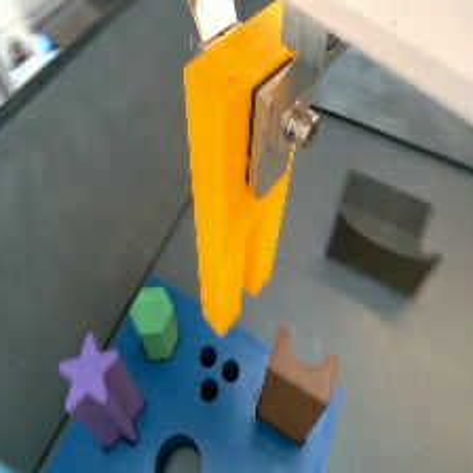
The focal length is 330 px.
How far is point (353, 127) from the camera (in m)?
0.59
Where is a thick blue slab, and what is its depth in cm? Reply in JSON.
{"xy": [237, 448], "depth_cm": 30.8}
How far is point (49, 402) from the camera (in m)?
0.35
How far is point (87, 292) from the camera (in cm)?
39.2
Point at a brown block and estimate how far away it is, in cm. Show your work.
Location: (294, 395)
Edges: (266, 377), (329, 395)
Size in pixels = sqrt((329 - 266)^2 + (395 - 377)^2) = 66 px
Physical size: about 4.7 cm
Depth = focal length * physical size / size in pixels = 330 * 4.7 / 66 = 23.5 cm
